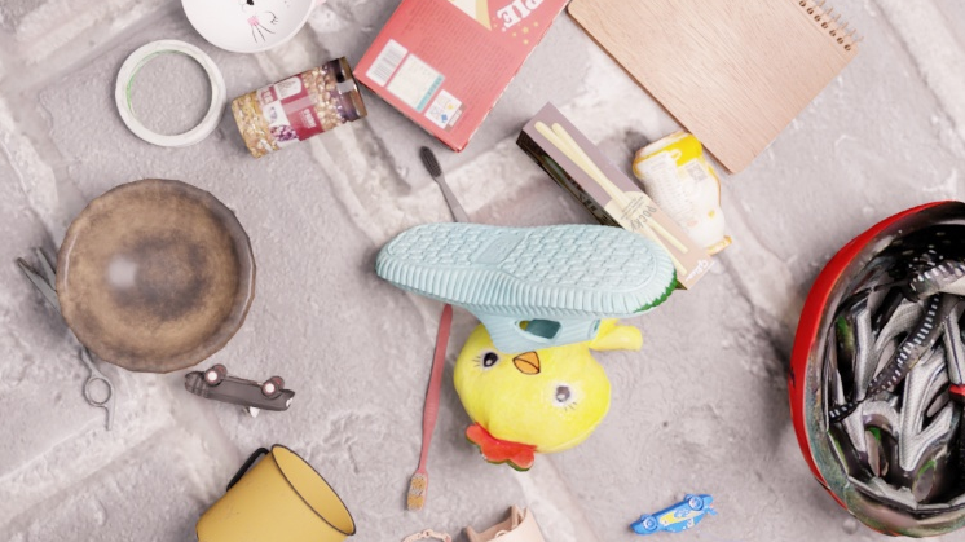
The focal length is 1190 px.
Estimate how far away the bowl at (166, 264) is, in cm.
100.3
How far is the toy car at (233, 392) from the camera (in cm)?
101.9
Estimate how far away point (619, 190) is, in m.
0.985
